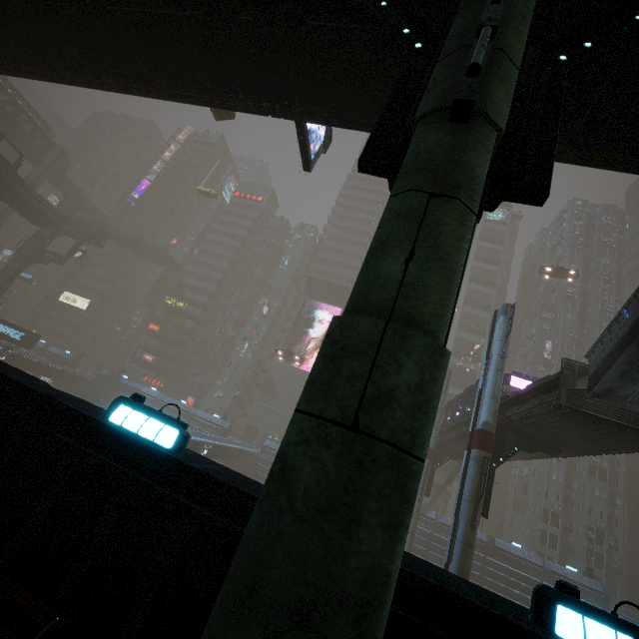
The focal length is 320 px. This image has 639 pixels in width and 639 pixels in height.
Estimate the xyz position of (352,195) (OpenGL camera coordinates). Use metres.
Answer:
(7.61, 28.28, -72.69)

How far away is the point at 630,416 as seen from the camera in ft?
37.8

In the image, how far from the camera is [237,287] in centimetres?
6869

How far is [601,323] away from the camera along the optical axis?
2383 inches

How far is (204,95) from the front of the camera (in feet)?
33.0

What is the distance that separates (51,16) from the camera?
31.4 ft

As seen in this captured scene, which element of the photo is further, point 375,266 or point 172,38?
point 172,38

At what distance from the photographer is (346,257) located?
65.8 m

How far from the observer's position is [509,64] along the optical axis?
2.92 m

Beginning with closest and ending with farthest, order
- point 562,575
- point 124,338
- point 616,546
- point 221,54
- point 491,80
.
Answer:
point 491,80 < point 221,54 < point 562,575 < point 616,546 < point 124,338

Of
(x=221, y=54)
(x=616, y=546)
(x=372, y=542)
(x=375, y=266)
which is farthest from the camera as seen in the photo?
(x=616, y=546)

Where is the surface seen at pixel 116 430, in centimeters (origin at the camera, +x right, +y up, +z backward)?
(-290, -159, -456)

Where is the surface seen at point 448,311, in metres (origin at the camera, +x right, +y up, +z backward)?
(0.83, 0.05, -2.04)

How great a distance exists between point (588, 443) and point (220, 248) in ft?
230

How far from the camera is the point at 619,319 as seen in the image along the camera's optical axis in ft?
37.8

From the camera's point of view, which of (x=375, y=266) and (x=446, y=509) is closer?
(x=375, y=266)

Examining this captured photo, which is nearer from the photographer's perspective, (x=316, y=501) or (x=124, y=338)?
(x=316, y=501)

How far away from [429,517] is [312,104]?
44.8m

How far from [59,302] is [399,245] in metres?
92.1

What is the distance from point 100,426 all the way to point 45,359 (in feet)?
191

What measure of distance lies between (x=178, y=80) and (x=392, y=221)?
1120 cm

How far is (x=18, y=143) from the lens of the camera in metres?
53.4

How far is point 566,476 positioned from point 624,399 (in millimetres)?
54826
